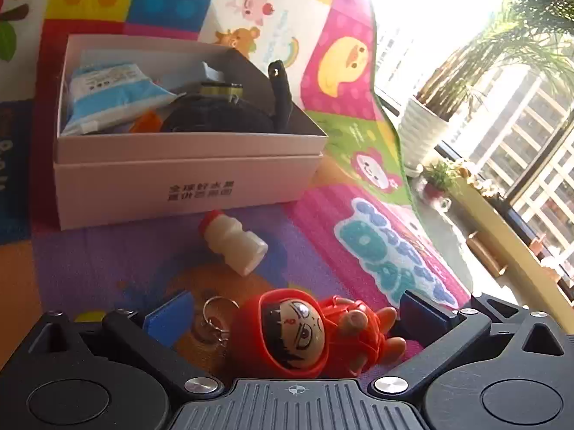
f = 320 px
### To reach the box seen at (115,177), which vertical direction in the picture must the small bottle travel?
Up.

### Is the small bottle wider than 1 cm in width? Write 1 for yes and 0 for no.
1

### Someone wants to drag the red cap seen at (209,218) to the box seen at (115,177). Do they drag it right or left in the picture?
Left.

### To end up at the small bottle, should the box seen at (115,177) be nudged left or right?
Right.

